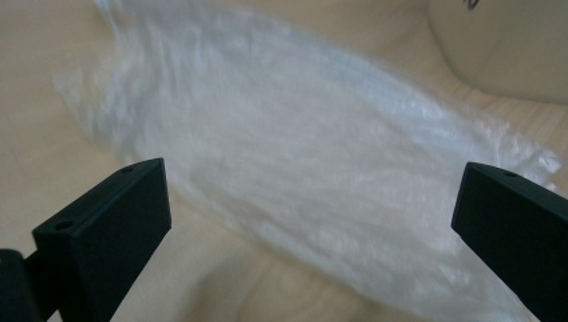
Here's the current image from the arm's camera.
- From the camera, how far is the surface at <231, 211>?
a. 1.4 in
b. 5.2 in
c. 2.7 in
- b
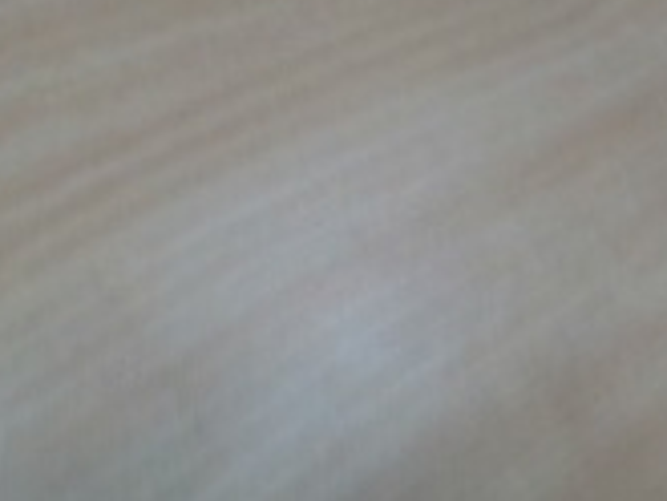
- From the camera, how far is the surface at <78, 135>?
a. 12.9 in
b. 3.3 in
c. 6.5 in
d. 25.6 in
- c
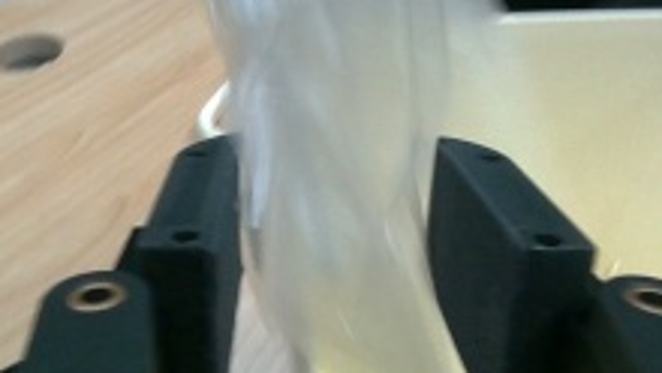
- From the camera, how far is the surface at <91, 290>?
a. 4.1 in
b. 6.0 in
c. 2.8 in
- c
